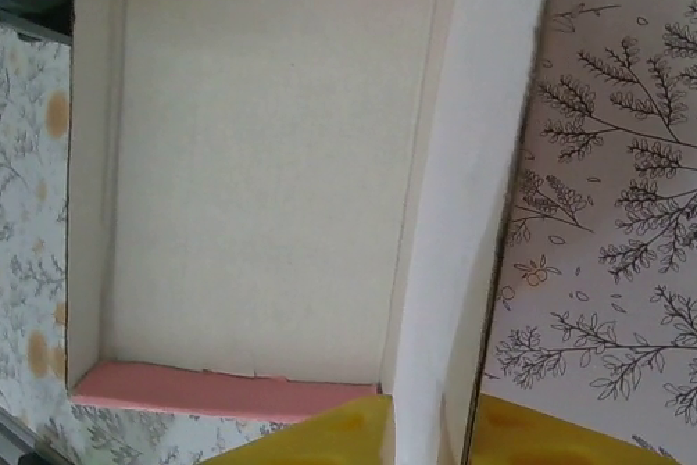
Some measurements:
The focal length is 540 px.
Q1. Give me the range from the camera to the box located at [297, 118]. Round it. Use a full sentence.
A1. The box located at [297, 118] lies at roughly 21 cm from the camera.

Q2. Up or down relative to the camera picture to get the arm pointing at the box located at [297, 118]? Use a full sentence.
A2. To point right at the box located at [297, 118], the image-frame shift for the gripper is up.

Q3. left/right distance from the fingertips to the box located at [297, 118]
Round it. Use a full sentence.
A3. The arm's lateral step to align the jaws with the box located at [297, 118] is 5 cm left.

